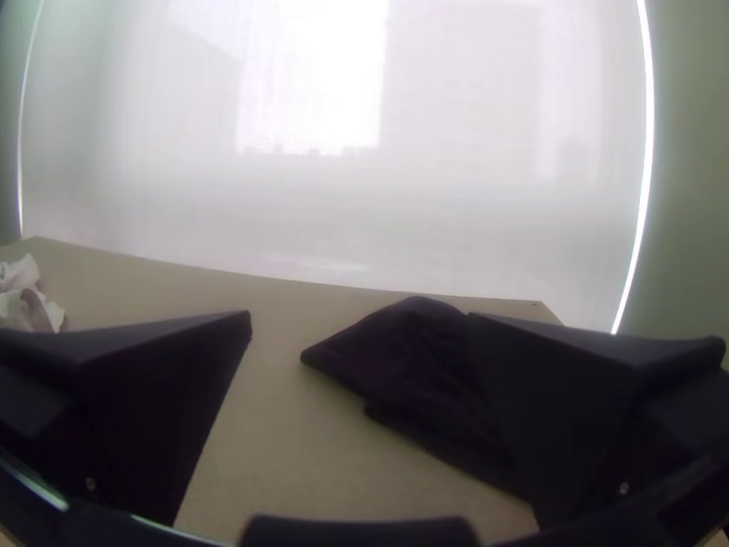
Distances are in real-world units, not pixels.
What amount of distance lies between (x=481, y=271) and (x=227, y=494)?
59.8 cm

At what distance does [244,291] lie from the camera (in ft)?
1.678

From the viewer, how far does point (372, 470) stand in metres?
0.226

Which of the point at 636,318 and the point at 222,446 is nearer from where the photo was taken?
the point at 222,446

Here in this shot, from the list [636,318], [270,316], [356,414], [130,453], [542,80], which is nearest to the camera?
[130,453]

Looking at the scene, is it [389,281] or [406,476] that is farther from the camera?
[389,281]

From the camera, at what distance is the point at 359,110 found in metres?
0.594

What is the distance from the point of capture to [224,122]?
24.57 inches

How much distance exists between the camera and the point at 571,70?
522 mm

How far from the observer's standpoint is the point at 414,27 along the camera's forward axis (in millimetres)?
532

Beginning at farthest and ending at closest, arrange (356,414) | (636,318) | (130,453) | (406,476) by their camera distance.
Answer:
(636,318)
(356,414)
(406,476)
(130,453)

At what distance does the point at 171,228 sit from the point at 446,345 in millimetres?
663

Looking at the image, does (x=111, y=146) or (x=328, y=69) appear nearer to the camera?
(x=328, y=69)

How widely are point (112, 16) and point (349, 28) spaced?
0.687 metres

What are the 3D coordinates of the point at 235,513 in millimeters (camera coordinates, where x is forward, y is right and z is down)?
(173, -80, 157)

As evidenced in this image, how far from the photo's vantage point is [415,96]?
1.890 feet

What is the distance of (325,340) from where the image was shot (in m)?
0.371

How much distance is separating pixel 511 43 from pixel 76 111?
110.7cm

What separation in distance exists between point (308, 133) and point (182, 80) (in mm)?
331

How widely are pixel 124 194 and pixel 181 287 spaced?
1.397 ft

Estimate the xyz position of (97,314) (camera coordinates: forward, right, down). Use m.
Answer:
(0.363, -0.354, 0.067)

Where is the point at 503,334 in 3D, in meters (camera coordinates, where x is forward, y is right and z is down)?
(0.084, 0.036, 0.016)

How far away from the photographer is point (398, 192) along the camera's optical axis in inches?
25.04
